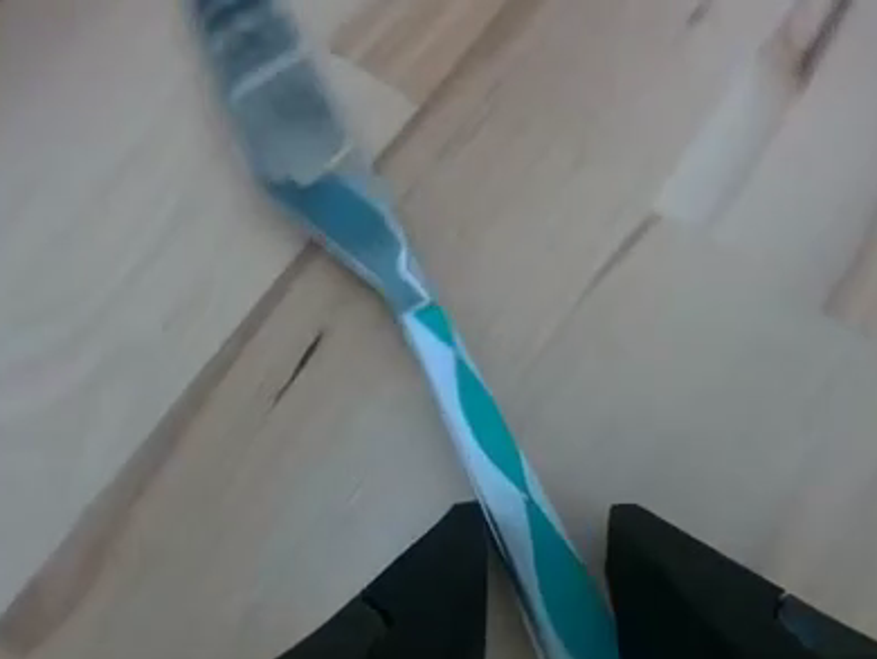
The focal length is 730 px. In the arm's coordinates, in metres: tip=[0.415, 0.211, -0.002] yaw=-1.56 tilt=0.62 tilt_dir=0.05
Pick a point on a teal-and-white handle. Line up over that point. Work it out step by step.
Teal-and-white handle: at (509, 486)
Going straight down, the gripper lands at: (549, 538)
Offset right in the image ≈ -0.006 m
Offset up in the image ≈ 0.006 m
Image right, in the arm's axes = (cos(yaw), sin(yaw)) = (cos(-1.56), sin(-1.56)) = (0.011, -1.000)
Image up, in the arm's axes = (-sin(yaw), cos(yaw)) = (1.000, 0.011)
Move = offset right × image right + offset up × image up = -0.006 × (0.011, -1.000) + 0.006 × (1.000, 0.011) = (0.006, 0.006) m
Target = tip + move = (0.415, 0.211) + (0.006, 0.006) = (0.421, 0.217) m
Length of the move = √(0.006² + 0.006²) = 0.008 m
Lined up before moving (within 0.02 m)? 0.008 < 0.02, so yes
